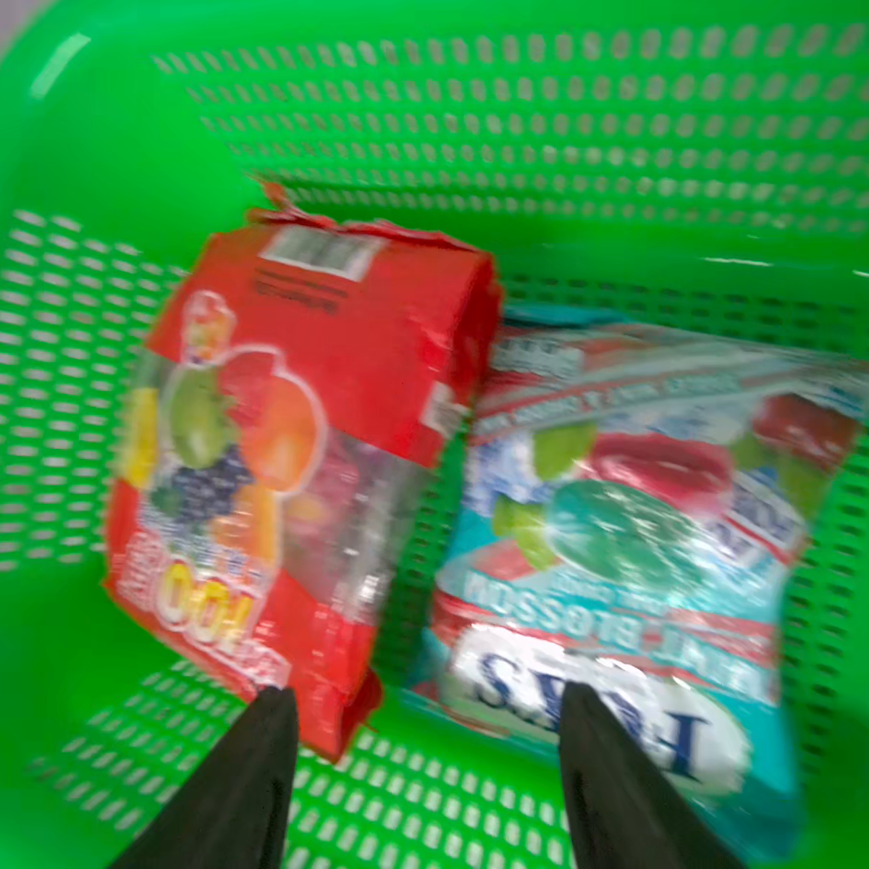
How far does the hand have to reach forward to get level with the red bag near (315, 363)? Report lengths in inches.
around 3.6in
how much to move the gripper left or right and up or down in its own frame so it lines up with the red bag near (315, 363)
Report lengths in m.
0.039m left, 0.034m up
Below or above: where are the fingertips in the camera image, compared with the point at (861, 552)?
below
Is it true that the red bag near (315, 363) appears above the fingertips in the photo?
yes
